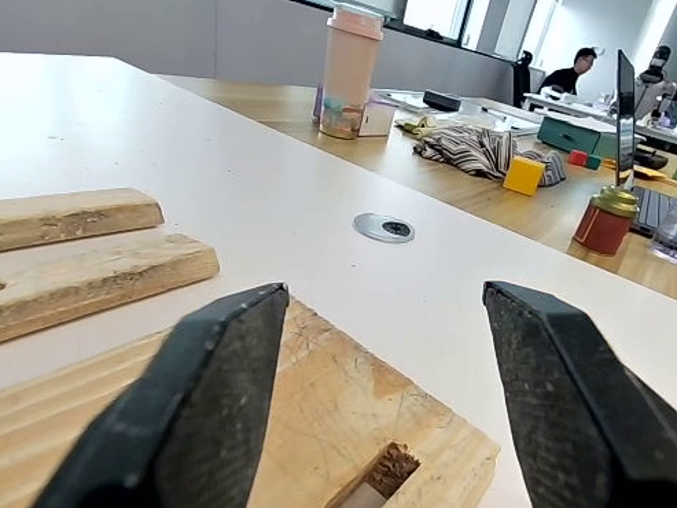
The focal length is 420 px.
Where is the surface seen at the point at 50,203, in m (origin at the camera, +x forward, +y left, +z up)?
(0.290, 0.184, 0.031)

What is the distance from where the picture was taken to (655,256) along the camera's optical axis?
48.2 cm

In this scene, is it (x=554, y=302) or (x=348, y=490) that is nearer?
(x=554, y=302)

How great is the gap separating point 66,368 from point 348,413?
0.108 m

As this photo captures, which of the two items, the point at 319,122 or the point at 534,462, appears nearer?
the point at 534,462

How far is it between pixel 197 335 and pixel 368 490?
3.55 inches

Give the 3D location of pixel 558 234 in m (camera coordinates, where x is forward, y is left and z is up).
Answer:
(0.502, -0.275, 0.025)

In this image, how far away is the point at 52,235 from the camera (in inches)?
10.95

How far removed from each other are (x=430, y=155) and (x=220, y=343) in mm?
703

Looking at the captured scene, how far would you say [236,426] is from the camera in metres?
0.073

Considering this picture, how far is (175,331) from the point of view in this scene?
7.3 cm

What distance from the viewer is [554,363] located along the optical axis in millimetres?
62

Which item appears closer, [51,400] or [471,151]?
[51,400]

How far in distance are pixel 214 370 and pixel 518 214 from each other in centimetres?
54.6

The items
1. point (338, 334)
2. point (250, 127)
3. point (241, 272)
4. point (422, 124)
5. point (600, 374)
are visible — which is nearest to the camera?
point (600, 374)

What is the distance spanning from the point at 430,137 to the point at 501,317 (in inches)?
28.38

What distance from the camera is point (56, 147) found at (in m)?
0.424

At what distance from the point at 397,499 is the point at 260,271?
18.9 centimetres

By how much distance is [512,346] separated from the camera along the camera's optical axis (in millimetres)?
81

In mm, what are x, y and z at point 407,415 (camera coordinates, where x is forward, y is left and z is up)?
(155, -26, -62)

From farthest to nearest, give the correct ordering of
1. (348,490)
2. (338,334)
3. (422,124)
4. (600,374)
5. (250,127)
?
(422,124) → (250,127) → (338,334) → (348,490) → (600,374)

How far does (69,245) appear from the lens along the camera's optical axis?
27.9 cm

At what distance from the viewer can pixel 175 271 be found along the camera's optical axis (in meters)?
0.252
